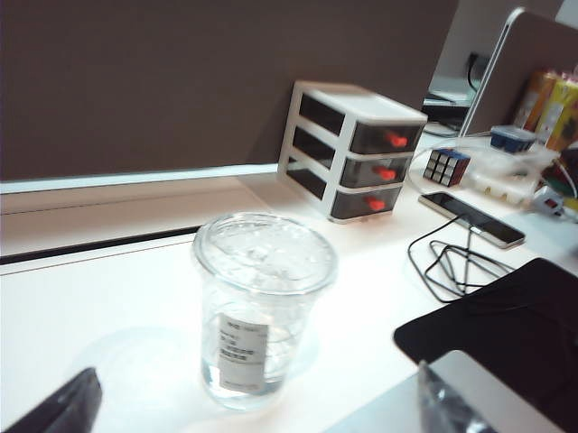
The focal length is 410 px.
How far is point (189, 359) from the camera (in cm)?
32.2
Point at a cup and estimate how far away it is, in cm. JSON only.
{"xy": [263, 308], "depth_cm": 23.9}
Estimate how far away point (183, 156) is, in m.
0.571
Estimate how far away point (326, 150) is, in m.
0.569
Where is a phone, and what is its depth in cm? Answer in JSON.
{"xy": [470, 219], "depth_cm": 66.3}
